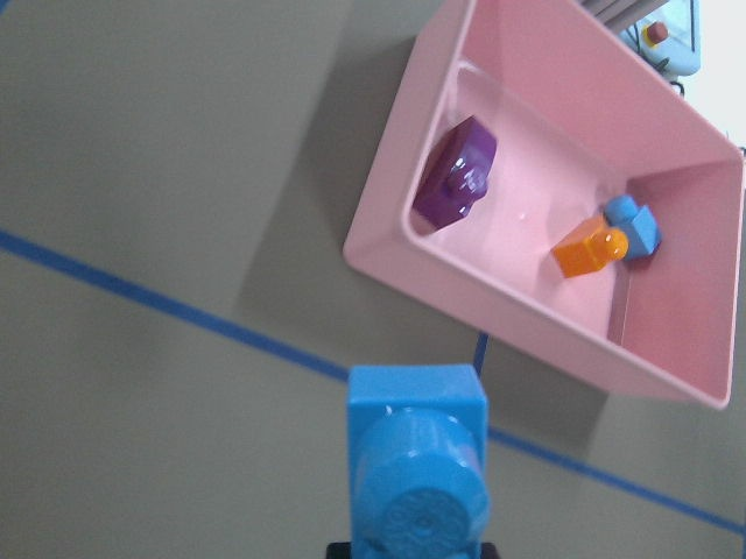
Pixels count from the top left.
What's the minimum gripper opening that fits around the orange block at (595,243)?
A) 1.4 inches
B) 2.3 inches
B)

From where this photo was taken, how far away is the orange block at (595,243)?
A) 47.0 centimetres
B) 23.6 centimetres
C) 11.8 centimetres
A)

